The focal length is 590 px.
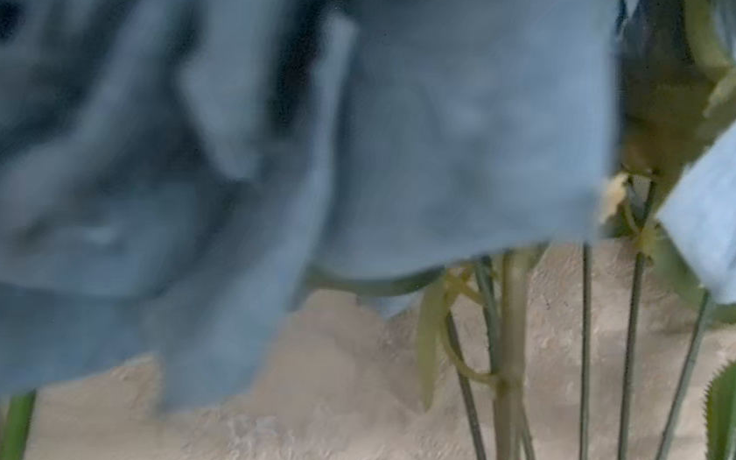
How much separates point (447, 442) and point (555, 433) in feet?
0.105

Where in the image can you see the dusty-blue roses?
(199, 78)

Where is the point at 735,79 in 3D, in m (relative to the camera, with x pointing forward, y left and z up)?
(0.087, -0.060, 0.023)

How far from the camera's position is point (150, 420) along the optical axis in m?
0.186

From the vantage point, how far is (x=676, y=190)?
88mm

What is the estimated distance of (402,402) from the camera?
173mm

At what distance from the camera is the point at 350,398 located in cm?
17.7

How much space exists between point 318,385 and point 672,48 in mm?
129

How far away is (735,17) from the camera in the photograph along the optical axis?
83 mm

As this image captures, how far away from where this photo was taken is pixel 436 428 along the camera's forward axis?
170 millimetres

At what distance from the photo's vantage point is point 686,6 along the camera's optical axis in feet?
0.294

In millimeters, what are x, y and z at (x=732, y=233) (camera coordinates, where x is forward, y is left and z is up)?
(85, -59, 0)

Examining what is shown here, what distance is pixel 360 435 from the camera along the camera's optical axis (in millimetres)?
174
